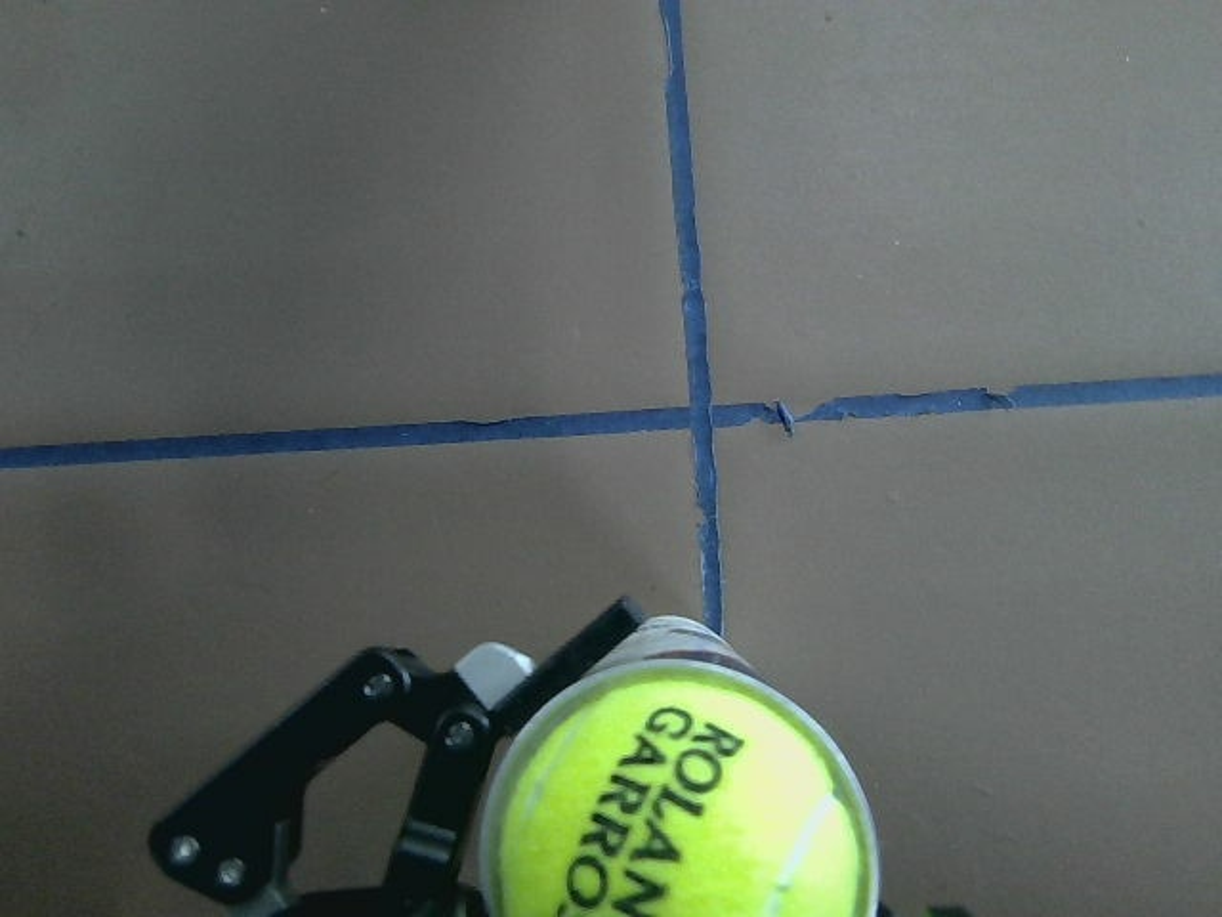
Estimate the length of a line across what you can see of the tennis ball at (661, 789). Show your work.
Real size ~ 5.9 cm
Endpoints: (493, 789), (858, 789)
Size in the image = 858 - 493 = 365 px
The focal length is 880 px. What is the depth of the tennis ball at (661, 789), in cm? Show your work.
Distance from the camera = focal length * real size / size in the image = 880 * 5.9 / 365 = 14.2 cm
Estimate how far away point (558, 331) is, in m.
0.398
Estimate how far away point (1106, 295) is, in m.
0.386
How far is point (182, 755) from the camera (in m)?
0.385
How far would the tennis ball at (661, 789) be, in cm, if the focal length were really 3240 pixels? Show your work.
Distance from the camera = focal length * real size / size in the image = 3240 * 5.9 / 365 = 52.4 cm
